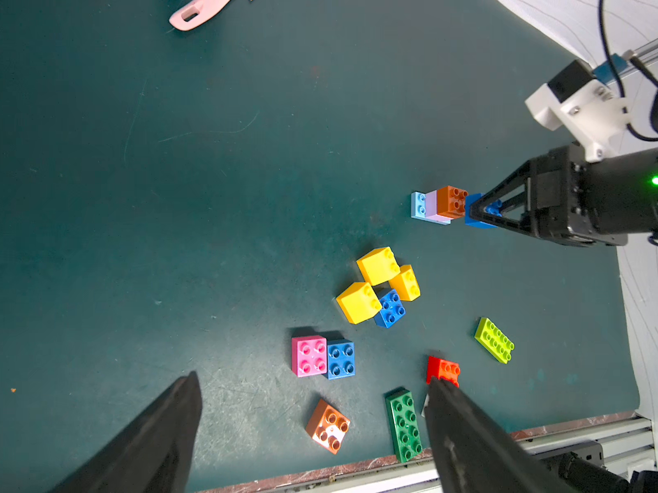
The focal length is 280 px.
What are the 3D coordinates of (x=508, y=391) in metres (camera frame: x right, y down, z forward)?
(0.257, 0.195, 0.416)

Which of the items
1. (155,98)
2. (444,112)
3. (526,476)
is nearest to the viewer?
(526,476)

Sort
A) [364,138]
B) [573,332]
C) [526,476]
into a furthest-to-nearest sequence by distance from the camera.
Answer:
[573,332] > [364,138] > [526,476]

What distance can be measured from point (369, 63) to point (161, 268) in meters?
0.343

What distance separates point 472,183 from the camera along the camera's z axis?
0.429 m

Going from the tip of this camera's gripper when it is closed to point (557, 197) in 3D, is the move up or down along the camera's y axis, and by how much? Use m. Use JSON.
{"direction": "up", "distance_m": 0.084}

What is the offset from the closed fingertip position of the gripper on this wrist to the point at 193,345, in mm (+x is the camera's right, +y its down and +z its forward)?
(-117, 34, 146)

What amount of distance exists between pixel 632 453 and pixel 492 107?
2.021 ft

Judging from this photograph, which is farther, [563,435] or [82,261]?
[563,435]

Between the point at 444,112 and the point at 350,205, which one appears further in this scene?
the point at 444,112

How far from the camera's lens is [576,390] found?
49.0 cm

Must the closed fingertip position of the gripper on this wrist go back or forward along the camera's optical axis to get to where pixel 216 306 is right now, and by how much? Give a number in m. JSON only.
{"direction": "forward", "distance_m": 0.157}

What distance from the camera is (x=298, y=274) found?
11.49 inches

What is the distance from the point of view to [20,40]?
20.7 cm

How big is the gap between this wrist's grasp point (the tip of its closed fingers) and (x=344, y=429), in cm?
22.4

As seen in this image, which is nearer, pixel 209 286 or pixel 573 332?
pixel 209 286

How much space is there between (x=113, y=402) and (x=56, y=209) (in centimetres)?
15.1

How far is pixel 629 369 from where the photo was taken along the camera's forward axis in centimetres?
57.6

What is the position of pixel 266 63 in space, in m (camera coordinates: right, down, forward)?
(-0.070, -0.191, 0.300)

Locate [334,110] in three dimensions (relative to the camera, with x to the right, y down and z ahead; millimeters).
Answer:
(5, -155, 333)

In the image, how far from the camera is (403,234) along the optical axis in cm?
36.0

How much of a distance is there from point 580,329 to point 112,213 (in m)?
0.714

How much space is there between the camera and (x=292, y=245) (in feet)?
0.957

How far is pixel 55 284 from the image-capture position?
0.204 m

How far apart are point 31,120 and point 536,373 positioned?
2.200 feet

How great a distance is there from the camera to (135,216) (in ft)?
0.759

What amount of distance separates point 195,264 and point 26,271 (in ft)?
0.388
